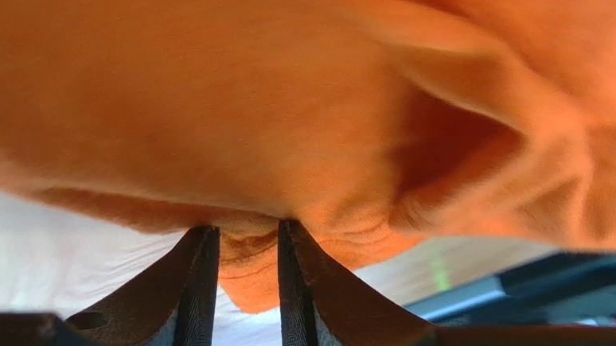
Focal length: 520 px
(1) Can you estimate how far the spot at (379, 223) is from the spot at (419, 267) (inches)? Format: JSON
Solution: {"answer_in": 3.0}
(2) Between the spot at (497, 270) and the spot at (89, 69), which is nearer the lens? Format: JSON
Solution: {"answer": "spot at (89, 69)"}
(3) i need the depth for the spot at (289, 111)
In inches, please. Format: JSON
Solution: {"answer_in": 4.6}
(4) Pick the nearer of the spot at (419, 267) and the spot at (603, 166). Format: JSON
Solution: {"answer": "spot at (603, 166)"}
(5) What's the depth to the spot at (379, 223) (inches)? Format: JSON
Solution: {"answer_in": 6.5}
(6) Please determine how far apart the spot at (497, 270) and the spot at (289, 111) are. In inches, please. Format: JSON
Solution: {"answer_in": 6.9}
